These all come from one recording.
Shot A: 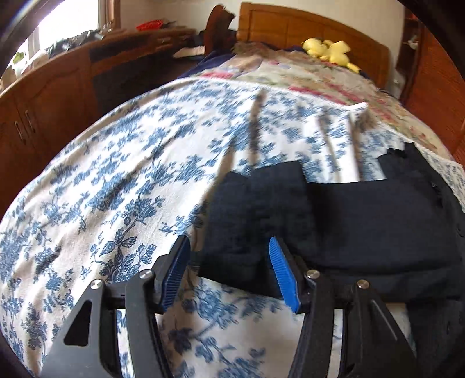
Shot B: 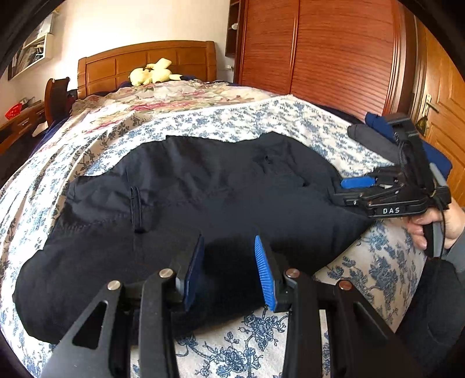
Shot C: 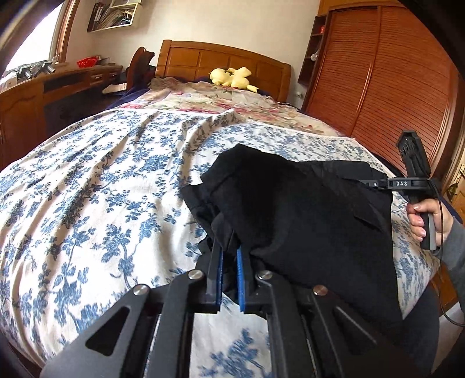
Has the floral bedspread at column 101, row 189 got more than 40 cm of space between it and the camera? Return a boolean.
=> false
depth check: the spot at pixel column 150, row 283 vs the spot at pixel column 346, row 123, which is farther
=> the spot at pixel column 346, row 123
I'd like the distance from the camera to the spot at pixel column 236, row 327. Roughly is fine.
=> approx. 11 cm
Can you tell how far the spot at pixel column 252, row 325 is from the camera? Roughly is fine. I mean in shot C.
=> approx. 12 cm
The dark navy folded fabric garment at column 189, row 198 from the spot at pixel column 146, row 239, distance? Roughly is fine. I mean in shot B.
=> approx. 7 cm
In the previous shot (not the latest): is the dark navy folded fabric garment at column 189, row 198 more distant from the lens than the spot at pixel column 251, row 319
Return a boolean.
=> true
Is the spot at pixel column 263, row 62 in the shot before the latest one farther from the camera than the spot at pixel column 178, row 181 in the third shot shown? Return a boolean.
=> true
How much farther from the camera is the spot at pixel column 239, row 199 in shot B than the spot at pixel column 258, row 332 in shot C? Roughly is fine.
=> 9 cm
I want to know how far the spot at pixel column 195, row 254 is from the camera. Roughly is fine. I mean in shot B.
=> approx. 9 cm
